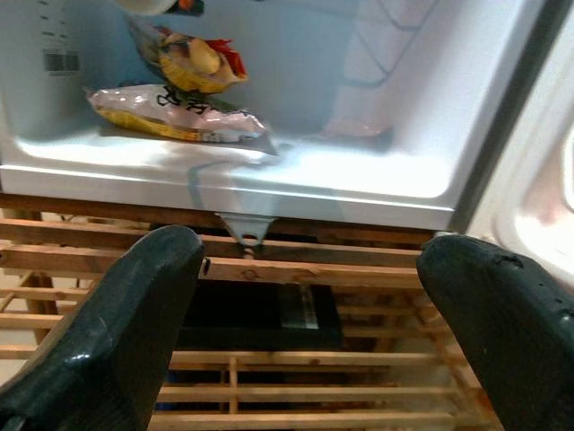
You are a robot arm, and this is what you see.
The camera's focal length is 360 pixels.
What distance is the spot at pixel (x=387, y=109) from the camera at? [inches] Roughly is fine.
18 inches, roughly.
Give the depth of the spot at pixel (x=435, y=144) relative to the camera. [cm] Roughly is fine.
It's about 36 centimeters away.
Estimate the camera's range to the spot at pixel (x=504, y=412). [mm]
74 millimeters, roughly.
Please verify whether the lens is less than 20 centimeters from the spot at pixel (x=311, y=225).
Nope
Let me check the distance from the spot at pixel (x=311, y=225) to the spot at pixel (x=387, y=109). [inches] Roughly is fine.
Around 9 inches, point to point.
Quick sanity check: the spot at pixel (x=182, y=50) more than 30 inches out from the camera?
Nope
